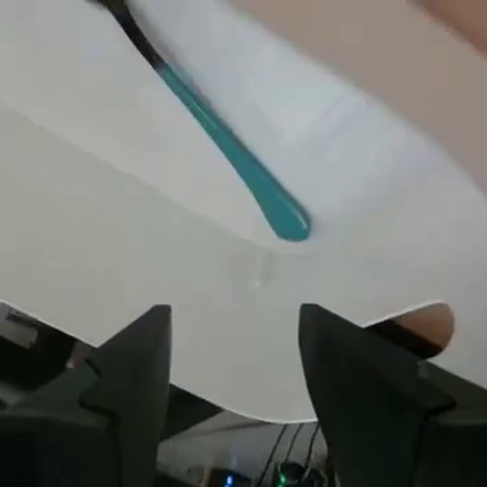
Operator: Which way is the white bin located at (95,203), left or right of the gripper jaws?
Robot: left
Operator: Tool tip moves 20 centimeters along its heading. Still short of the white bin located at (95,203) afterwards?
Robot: no
